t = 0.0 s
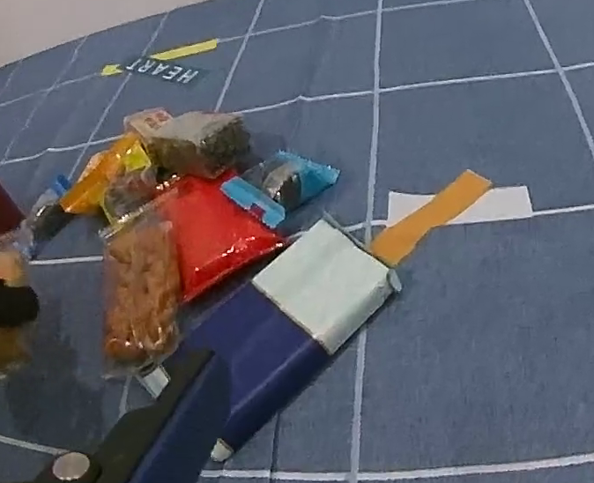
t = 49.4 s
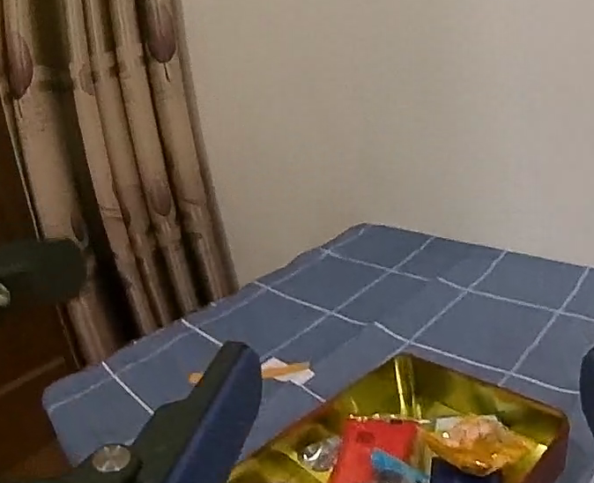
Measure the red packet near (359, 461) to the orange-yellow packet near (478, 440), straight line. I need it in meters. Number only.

0.090

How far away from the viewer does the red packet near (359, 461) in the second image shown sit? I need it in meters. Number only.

0.384

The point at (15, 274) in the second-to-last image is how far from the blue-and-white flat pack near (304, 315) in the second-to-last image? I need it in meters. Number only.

0.160

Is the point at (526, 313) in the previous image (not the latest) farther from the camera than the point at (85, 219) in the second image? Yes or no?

No.

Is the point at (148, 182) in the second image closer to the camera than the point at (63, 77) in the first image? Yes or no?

No.

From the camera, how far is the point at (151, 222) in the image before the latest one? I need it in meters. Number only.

0.308

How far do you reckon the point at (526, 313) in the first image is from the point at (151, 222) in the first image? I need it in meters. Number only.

0.208

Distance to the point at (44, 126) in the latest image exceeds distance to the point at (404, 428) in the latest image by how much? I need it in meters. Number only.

0.621

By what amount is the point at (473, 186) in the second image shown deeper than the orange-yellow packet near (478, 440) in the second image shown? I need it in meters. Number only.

0.364

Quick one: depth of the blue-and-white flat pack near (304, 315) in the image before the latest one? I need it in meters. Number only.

0.235

